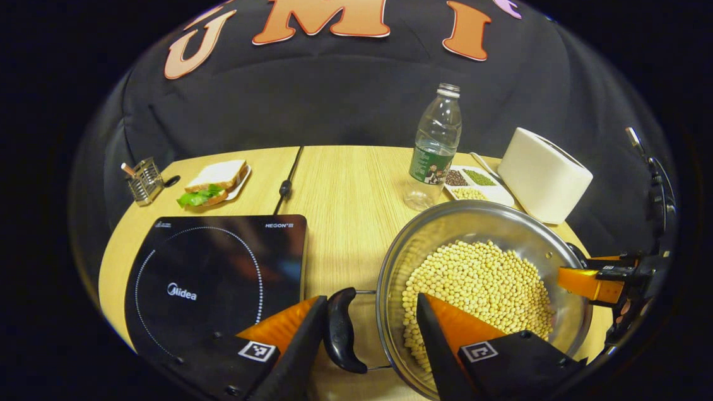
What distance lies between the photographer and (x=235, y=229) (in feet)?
0.70

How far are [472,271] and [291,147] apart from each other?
53.6 centimetres

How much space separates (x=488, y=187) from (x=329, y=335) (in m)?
0.42

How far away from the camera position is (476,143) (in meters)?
0.53

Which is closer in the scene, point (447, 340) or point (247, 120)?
point (447, 340)

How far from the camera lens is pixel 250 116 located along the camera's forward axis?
0.49m

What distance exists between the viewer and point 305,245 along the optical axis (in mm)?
209

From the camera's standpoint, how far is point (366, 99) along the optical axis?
480 millimetres

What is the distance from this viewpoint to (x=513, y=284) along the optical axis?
176mm

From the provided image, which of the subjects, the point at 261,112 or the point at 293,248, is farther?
the point at 261,112

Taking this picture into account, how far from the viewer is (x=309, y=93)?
462 mm

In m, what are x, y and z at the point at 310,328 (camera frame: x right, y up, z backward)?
(-0.028, -0.084, -0.093)

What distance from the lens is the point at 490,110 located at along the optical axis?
0.44 meters

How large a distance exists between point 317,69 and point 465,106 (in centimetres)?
40.9

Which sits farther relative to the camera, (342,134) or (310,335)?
(342,134)

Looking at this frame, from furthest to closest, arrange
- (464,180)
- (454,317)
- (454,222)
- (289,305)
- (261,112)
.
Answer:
(261,112) → (464,180) → (454,222) → (289,305) → (454,317)

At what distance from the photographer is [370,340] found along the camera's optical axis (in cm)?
16.2

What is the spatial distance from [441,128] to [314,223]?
0.24m

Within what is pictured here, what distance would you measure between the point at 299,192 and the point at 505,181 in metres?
0.47

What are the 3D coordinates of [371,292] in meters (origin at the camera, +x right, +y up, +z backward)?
(0.016, -0.118, -0.205)

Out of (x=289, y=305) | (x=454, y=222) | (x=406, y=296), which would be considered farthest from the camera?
(x=454, y=222)

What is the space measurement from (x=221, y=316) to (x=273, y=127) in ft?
1.82

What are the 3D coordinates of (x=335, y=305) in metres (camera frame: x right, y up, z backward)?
(-0.016, -0.085, -0.127)
